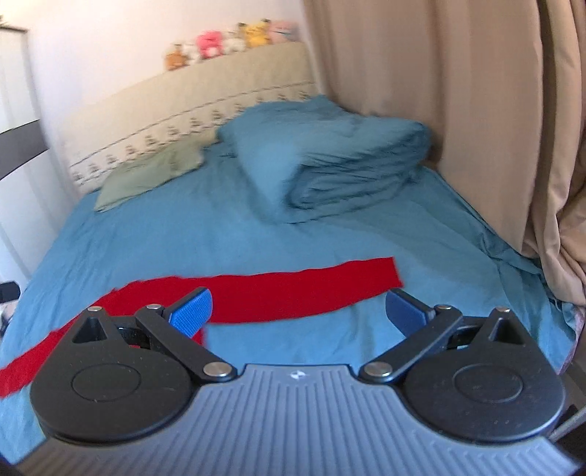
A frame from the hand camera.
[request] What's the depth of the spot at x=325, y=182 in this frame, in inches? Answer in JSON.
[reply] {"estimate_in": 25.9}
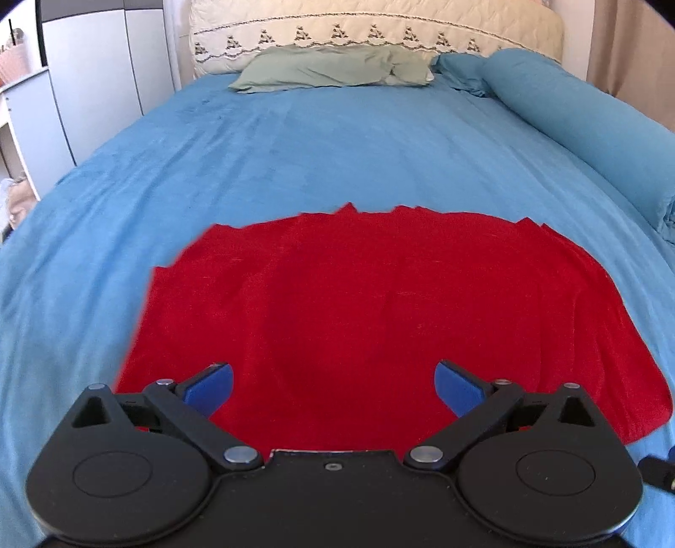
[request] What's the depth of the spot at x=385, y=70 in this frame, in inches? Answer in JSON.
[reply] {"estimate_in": 31.8}
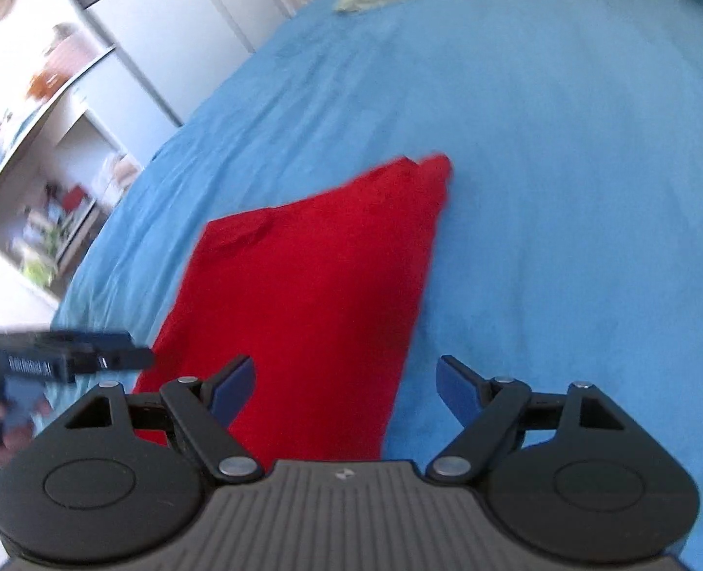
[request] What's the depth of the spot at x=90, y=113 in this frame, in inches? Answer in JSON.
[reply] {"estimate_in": 25.4}
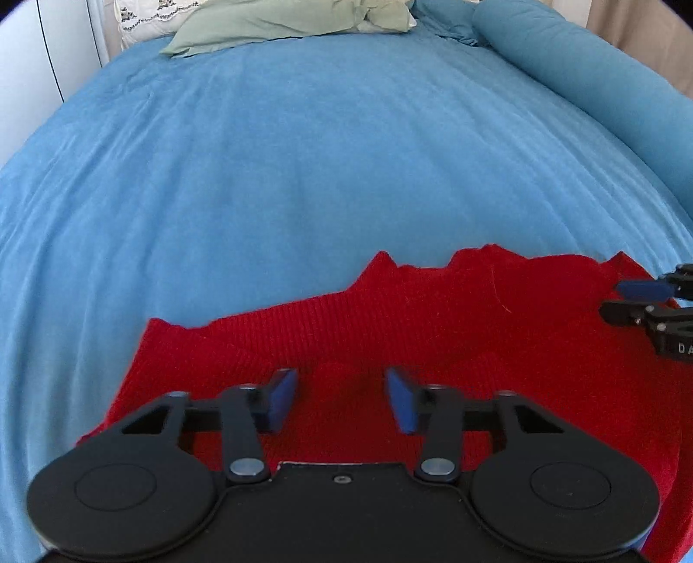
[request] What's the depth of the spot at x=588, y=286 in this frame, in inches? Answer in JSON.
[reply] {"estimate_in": 7.0}
